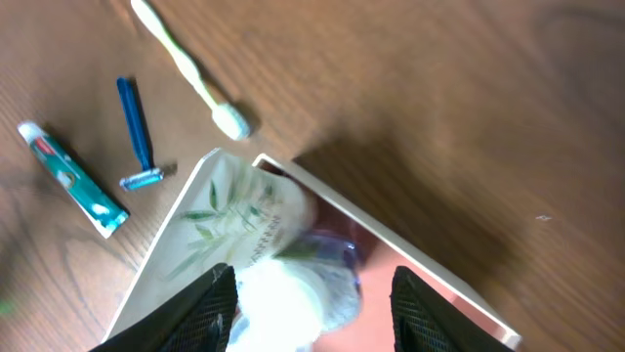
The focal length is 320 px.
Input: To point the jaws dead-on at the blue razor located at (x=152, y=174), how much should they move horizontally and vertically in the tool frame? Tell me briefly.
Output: Shift 15.5 centimeters left and 5.7 centimeters down.
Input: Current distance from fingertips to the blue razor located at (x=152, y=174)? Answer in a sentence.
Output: The distance separating the blue razor located at (x=152, y=174) from the fingertips is 26.6 centimeters.
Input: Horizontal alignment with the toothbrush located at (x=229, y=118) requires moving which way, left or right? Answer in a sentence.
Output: From the hand's current position, the toothbrush located at (x=229, y=118) is to the left.
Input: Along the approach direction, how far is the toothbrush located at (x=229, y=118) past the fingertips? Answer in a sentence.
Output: The along-axis distance from the fingertips to the toothbrush located at (x=229, y=118) works out to 21.3 centimeters.
